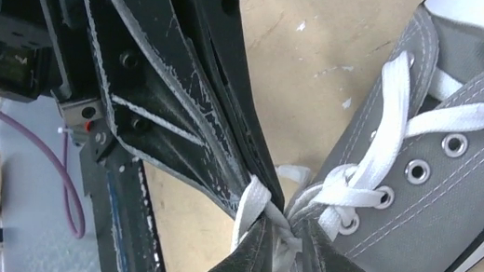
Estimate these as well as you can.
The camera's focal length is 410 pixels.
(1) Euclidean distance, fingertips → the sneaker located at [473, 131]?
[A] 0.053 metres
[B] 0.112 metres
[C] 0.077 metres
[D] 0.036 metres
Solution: [C] 0.077 metres
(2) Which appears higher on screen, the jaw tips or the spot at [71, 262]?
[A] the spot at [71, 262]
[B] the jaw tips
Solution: [B] the jaw tips
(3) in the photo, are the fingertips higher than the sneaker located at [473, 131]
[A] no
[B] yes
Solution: [A] no
